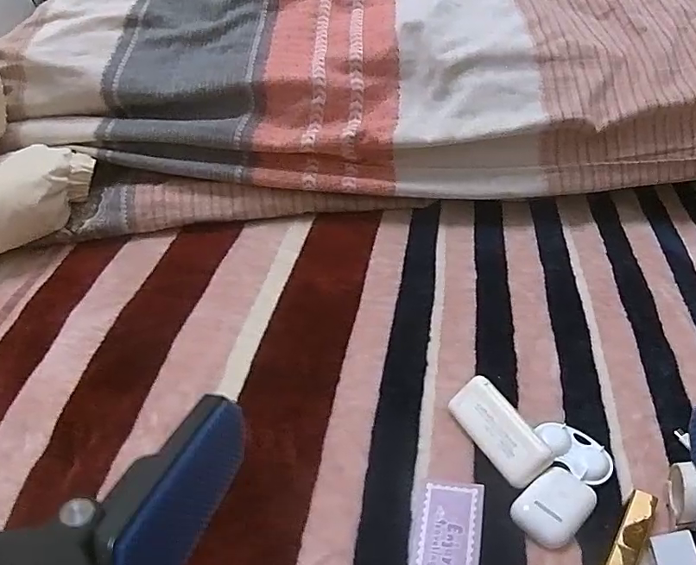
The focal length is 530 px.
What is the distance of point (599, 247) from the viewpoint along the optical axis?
0.510 meters

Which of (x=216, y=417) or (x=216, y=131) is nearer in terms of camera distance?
(x=216, y=417)

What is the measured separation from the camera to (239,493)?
0.329m

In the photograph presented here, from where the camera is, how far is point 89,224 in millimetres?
558

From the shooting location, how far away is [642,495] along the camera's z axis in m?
0.276

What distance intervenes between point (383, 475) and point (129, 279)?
331 mm

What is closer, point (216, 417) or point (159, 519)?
point (159, 519)

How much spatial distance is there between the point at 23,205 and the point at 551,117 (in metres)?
0.584

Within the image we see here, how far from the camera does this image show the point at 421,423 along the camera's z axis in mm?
366

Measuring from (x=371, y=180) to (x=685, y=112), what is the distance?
357 mm

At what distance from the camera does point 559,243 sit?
1.718ft

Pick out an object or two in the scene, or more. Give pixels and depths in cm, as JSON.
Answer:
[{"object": "folded duvet", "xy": [427, 75], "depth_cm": 54.5}, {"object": "white power bank", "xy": [501, 429], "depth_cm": 33.2}, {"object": "gold tube", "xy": [626, 536], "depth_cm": 25.9}, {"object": "striped blanket", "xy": [298, 351], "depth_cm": 43.1}]

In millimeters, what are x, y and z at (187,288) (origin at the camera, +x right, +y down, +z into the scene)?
(-158, 8, 502)

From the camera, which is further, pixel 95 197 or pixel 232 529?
pixel 95 197

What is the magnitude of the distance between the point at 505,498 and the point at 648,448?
0.368ft

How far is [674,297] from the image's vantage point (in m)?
0.436

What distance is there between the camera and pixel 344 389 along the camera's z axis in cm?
39.5

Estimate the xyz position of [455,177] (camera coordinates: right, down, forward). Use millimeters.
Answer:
(114, -113, 551)
